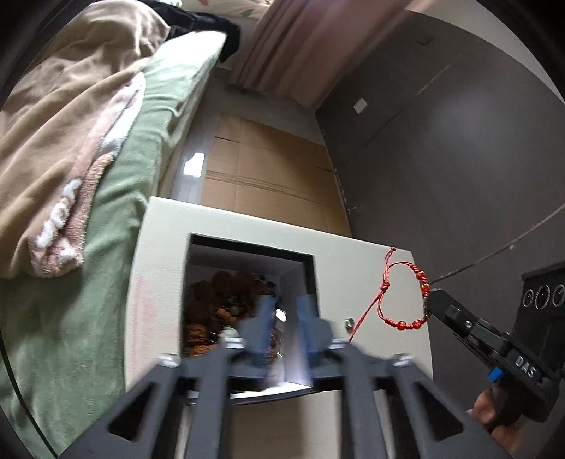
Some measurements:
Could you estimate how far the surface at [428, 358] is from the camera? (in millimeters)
Around 287 mm.
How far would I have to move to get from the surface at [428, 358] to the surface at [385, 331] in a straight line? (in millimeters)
approx 140 mm
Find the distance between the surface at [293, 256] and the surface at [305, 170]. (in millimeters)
About 984 mm.
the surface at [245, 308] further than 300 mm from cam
nope
